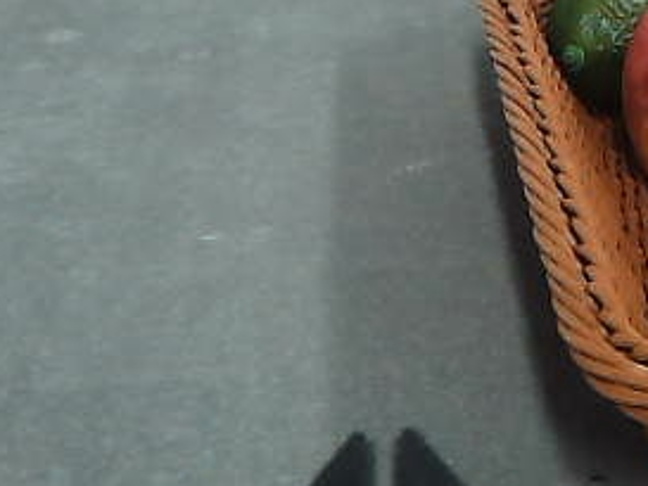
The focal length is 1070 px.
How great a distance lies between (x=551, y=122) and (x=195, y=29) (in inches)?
10.61

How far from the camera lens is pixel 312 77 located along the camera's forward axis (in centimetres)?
47.3

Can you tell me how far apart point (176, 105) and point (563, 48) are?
168mm

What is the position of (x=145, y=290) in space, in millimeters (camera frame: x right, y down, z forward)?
(-57, 15, 353)

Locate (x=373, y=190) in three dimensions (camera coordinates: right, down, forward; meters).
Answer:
(0.018, -0.019, 0.391)

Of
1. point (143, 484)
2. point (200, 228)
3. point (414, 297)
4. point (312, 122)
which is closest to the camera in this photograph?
point (143, 484)

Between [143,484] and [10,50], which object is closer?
[143,484]

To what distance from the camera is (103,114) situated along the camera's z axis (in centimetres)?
45.7

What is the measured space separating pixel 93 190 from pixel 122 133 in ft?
0.140

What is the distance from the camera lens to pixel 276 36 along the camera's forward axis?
20.19 inches

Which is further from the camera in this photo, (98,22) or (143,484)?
(98,22)

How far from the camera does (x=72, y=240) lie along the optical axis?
0.380 metres

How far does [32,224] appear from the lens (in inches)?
15.41

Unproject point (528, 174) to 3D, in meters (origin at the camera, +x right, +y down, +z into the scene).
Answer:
(0.054, -0.018, 0.281)

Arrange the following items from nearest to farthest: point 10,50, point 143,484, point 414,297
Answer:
point 143,484 → point 414,297 → point 10,50

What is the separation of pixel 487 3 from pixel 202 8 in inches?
8.36

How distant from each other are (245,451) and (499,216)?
131 mm

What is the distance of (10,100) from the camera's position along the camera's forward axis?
0.475m

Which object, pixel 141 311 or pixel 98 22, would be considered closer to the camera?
pixel 141 311

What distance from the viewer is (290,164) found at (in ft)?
1.348

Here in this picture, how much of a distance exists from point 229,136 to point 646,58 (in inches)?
6.88

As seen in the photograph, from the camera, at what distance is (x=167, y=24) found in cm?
53.4

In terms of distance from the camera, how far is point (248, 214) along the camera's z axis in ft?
1.261
